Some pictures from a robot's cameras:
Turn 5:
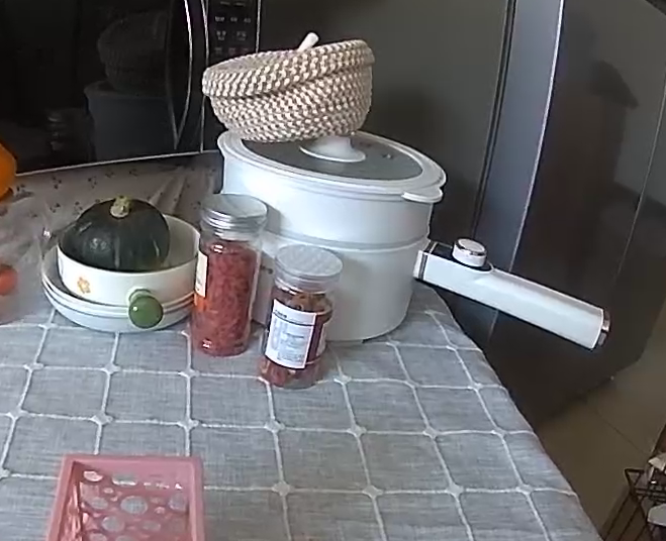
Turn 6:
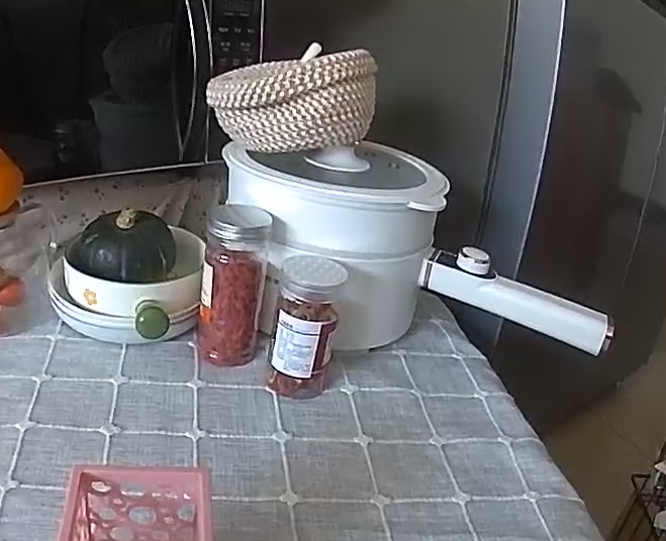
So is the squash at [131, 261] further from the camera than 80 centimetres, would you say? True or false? false
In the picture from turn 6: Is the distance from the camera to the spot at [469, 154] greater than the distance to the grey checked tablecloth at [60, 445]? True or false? true
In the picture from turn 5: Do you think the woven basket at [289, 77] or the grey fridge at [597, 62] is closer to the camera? The woven basket, I think.
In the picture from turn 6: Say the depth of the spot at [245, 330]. Roughly 57.6 centimetres.
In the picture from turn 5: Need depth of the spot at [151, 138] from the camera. It's about 72.7 centimetres away.
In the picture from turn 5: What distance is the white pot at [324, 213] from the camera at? Somewhere near 55.7 centimetres.
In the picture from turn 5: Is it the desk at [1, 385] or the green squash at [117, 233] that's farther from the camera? The green squash is deeper.
